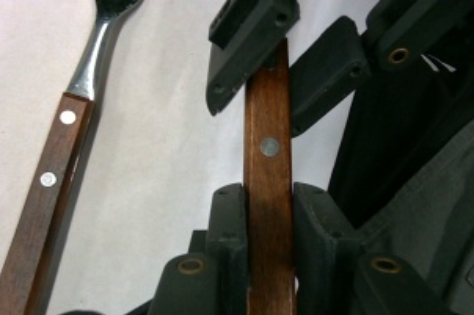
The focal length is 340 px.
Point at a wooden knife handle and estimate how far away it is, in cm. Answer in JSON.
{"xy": [19, 287], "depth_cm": 13.2}
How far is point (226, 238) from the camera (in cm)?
7.0
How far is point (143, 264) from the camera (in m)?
0.148
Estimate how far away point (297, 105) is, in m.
0.111
